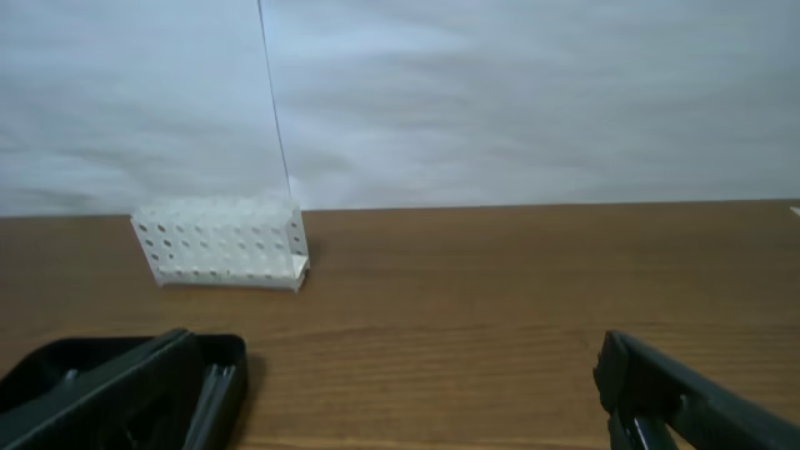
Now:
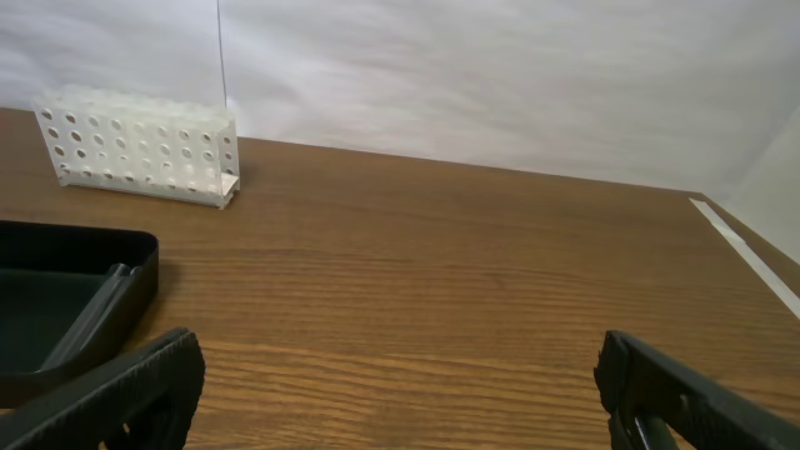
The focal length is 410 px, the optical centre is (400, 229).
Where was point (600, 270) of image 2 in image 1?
[695, 313]
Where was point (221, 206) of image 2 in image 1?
[296, 289]
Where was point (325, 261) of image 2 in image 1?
[399, 337]
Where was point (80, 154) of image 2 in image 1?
[171, 257]
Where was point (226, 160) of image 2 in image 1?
[295, 243]
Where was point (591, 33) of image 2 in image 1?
[643, 55]
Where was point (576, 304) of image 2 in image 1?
[674, 359]
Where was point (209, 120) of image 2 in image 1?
[276, 213]
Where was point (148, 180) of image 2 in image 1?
[229, 273]
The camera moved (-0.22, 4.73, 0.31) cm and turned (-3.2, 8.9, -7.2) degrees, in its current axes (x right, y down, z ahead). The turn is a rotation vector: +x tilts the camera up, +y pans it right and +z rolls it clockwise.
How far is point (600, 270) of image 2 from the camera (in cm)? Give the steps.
Match in image 1: (695, 313)
Lens distortion: small
Without the rotation = (695, 313) rotated by (3.2, -8.9, 7.2) degrees = (595, 312)
Parallax in y = 312 - 270 = 42 px
Pixels from centre = 312 - 229 = 83 px
Depth = (focal length * move down - pixels from centre * move ahead) / parallax = (410 * 4.73 - 83 * 0.31) / 42 = (1939.3 - 25.73) / 42 = 1913.57 / 42 = 45.6 cm
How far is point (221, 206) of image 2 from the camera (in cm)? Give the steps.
Match in image 1: (296, 289)
Lens distortion: small
Without the rotation = (296, 289) rotated by (3.2, -8.9, 7.2) degrees = (220, 250)
Parallax in y = 250 - 206 = 44 px
Pixels from centre = 250 - 229 = 21 px
Depth = (focal length * move down - pixels from centre * move ahead) / parallax = (410 * 4.73 - 21 * 0.31) / 44 = (1939.3 - 6.51) / 44 = 1932.79 / 44 = 43.9 cm
